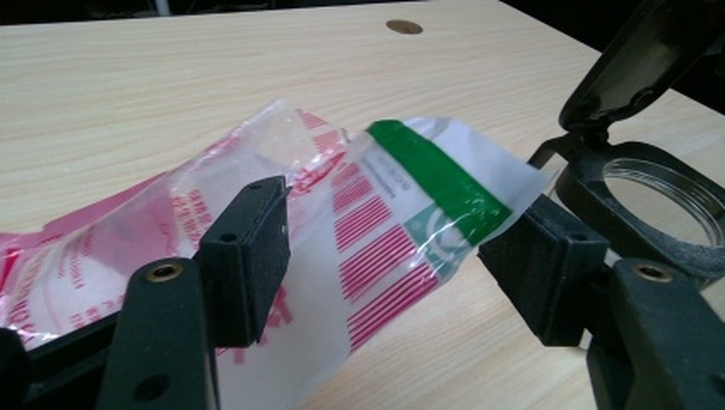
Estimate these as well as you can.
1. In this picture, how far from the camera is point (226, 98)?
Approx. 32.4 cm
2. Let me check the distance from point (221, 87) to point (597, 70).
Approx. 29.1 cm
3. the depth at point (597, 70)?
Approx. 16.7 cm
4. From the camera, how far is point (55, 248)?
Approx. 18.4 cm
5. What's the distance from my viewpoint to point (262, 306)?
Approx. 8.1 cm
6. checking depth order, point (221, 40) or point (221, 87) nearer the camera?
Point (221, 87)
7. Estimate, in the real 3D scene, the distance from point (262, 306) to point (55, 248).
Approx. 16.7 cm
